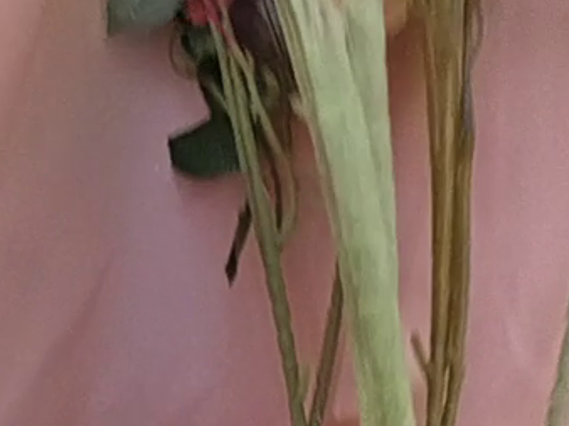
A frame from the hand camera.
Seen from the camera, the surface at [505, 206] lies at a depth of 14.3 centimeters.
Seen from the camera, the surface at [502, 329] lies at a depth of 14.0 centimeters.
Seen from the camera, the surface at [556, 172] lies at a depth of 13.1 centimeters.
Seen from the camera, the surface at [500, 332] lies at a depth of 14.1 centimeters.
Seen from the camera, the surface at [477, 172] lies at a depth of 15.2 centimeters.
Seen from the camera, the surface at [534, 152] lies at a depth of 13.7 centimeters.
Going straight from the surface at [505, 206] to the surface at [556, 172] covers 1.7 centimeters.
